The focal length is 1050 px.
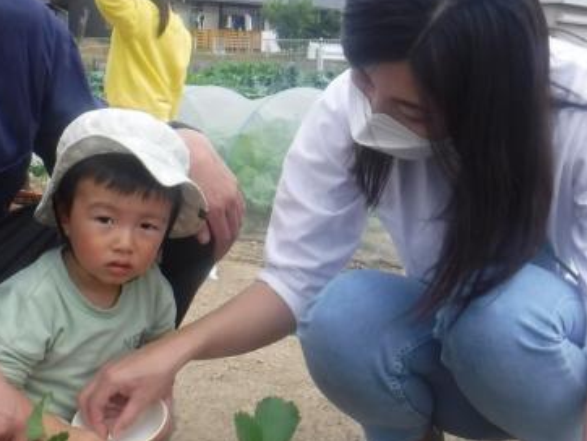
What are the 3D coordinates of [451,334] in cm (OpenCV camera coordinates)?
(24, 18, 165)

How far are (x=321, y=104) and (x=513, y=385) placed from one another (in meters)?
0.54

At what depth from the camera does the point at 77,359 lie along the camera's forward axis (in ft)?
5.88

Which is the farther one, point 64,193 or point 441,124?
point 64,193

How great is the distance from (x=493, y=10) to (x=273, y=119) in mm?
3548

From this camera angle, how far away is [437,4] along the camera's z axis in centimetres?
131

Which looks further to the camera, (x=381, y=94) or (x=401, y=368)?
(x=401, y=368)

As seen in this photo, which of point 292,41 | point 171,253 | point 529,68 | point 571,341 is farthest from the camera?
point 292,41

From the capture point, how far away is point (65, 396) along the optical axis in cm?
180

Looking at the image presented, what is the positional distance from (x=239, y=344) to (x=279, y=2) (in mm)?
32695

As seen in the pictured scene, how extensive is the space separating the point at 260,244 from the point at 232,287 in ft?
3.04

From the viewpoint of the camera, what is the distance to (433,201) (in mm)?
1733

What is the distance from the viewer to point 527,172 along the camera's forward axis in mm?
1465

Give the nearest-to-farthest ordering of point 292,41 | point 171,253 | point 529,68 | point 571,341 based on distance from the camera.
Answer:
point 529,68 → point 571,341 → point 171,253 → point 292,41

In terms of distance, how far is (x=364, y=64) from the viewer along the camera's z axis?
140cm

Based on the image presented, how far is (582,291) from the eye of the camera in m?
1.62

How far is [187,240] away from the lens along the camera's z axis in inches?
75.6

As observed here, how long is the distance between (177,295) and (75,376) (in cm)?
28

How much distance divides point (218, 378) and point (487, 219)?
131 cm

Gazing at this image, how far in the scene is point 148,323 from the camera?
188 centimetres

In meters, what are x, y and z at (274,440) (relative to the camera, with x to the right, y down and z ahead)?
(-0.02, 0.28, 1.37)

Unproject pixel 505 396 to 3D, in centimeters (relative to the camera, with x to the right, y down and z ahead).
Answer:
(32, 26, 162)

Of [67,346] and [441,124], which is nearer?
[441,124]
